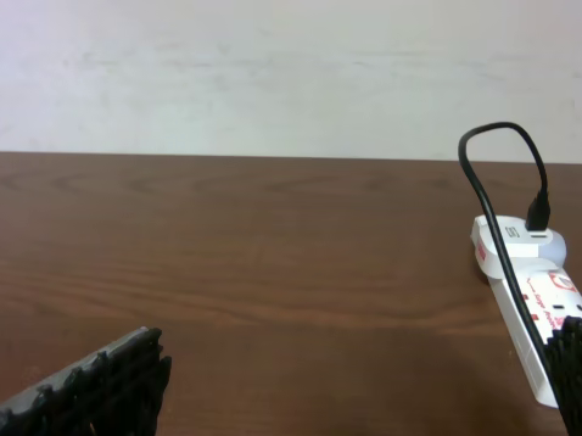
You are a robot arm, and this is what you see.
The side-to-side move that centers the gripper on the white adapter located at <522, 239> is 14.4 cm right.
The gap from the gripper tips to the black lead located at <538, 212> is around 28.5 cm.
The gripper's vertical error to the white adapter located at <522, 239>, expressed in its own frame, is 8.1 cm down.
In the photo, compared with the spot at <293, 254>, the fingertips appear lower.
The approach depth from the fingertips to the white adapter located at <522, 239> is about 21.9 cm.
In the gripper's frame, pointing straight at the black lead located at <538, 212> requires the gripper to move down.
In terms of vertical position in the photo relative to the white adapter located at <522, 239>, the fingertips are further down.
